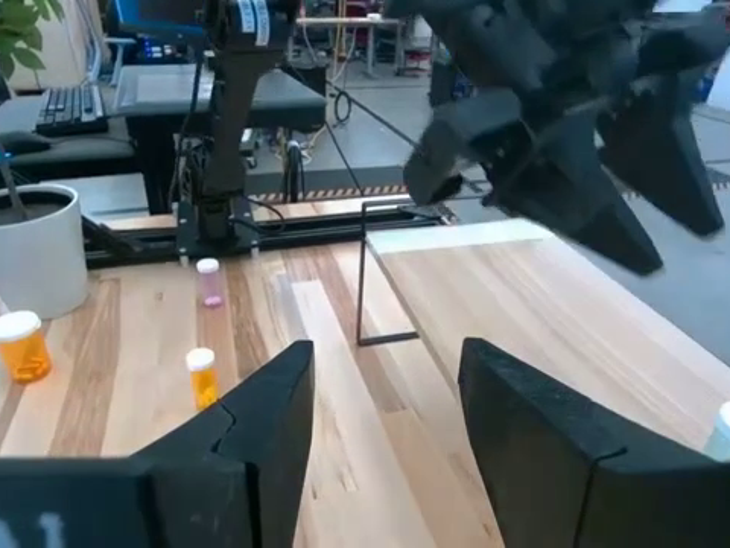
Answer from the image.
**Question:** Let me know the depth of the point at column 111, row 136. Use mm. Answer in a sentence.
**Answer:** The point at column 111, row 136 appears at a camera distance of 1059 mm.

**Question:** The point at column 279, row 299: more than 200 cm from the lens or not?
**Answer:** no

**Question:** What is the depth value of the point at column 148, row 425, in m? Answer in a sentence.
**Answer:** Seen from the camera, the point at column 148, row 425 lies at a depth of 0.47 m.

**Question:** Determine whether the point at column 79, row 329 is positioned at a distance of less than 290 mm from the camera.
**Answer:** no

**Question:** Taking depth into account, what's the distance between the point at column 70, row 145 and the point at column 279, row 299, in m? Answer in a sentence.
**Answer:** The distance of the point at column 70, row 145 from the point at column 279, row 299 is about 0.68 m.

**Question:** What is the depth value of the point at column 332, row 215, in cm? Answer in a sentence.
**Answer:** From the lens, the point at column 332, row 215 is about 88 cm away.

